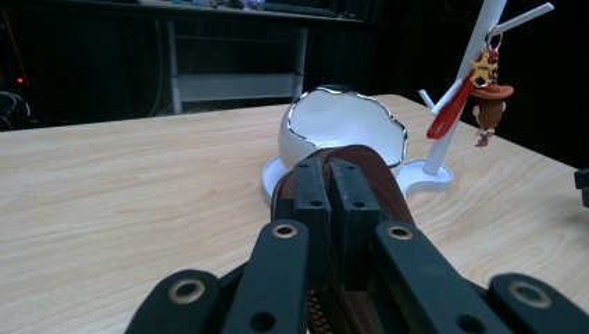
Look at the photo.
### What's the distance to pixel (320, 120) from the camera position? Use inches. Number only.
13.3

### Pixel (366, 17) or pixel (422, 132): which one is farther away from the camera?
pixel (366, 17)

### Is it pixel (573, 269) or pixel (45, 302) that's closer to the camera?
pixel (45, 302)

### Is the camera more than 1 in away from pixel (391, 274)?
yes

